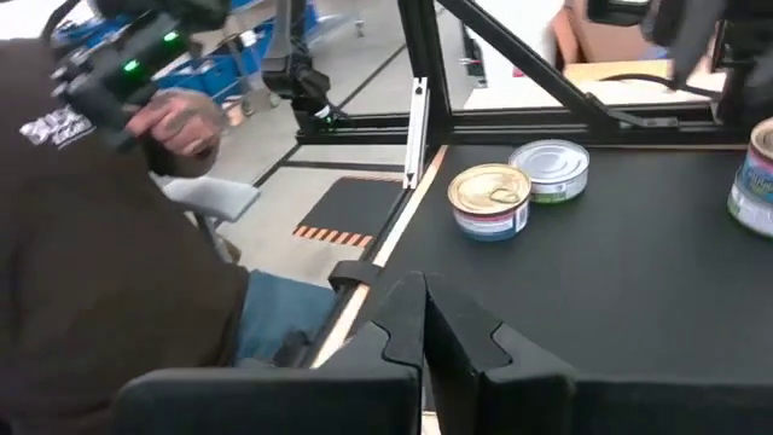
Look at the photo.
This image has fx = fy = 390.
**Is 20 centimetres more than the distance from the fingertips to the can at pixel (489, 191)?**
no

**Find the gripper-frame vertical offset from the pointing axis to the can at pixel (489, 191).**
down: 6.2 centimetres

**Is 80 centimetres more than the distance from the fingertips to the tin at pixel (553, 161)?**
yes

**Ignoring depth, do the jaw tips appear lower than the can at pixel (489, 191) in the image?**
yes

